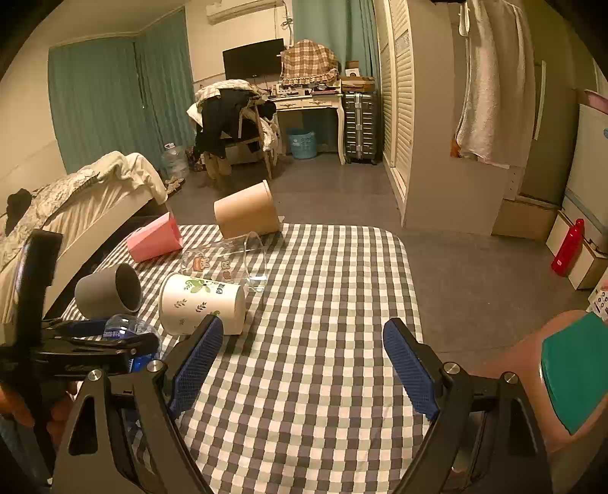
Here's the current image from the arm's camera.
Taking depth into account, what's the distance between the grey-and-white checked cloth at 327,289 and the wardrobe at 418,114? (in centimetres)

99.8

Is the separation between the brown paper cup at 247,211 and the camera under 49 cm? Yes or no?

Yes

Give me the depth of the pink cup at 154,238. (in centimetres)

33.6

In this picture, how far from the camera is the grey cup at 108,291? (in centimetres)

22.0

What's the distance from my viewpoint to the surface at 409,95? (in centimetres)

108.0

